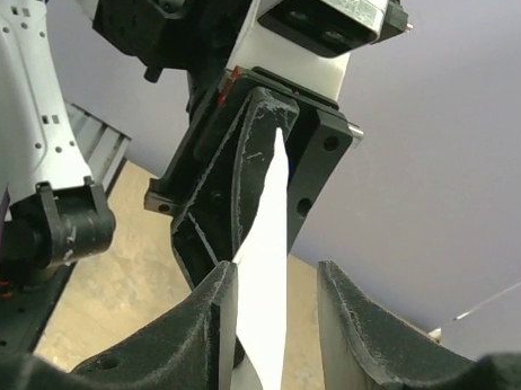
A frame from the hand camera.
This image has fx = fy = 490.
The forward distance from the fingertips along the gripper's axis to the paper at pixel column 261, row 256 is 2.5 cm.
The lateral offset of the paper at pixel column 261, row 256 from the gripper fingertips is 0.6 cm left.
